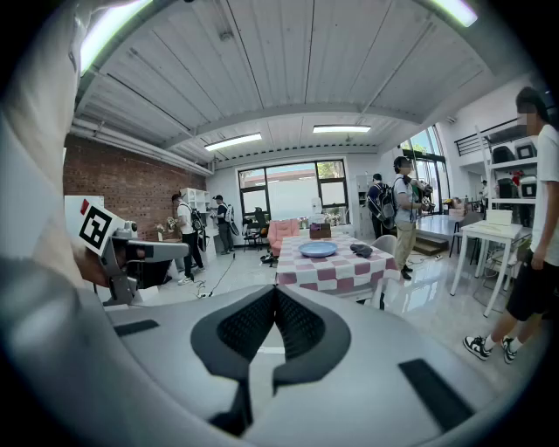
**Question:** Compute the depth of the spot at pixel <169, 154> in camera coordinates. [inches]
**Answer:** 87.1 in.

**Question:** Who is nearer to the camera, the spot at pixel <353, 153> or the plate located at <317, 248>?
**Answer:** The plate located at <317, 248>.

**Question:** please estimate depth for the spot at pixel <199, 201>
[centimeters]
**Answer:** 341.0 cm.

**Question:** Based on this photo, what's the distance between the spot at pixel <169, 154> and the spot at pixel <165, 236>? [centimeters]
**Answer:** 180.1 cm.

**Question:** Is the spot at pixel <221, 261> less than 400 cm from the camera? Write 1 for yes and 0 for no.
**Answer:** 1

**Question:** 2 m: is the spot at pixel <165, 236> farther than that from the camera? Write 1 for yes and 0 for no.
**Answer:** 1

